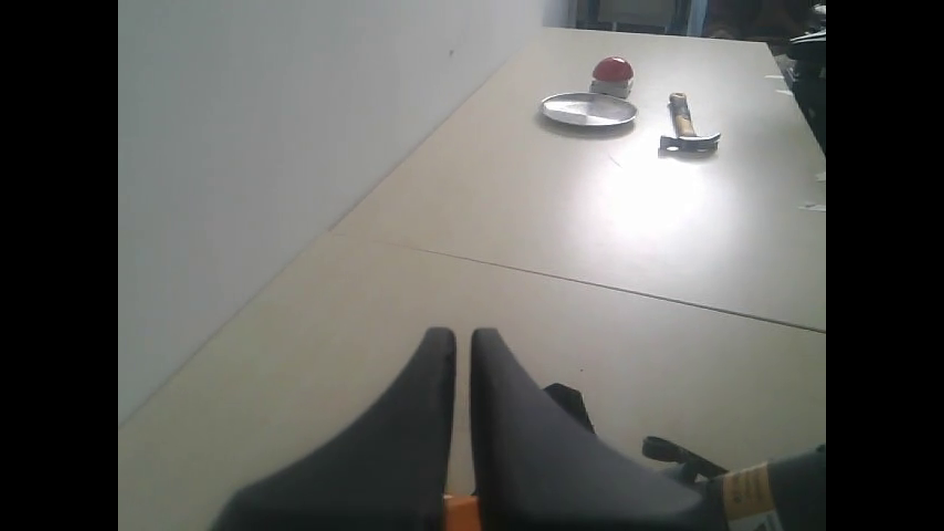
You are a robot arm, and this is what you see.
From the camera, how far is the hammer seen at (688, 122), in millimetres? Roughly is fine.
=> 998
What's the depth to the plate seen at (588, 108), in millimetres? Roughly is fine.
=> 1082
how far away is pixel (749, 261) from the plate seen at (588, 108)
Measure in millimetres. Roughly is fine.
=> 524
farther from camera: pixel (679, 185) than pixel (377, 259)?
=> Yes
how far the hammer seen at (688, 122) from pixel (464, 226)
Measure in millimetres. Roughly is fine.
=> 523
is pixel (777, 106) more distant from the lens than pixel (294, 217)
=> Yes
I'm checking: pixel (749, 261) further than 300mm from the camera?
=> Yes
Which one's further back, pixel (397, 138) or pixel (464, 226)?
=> pixel (397, 138)
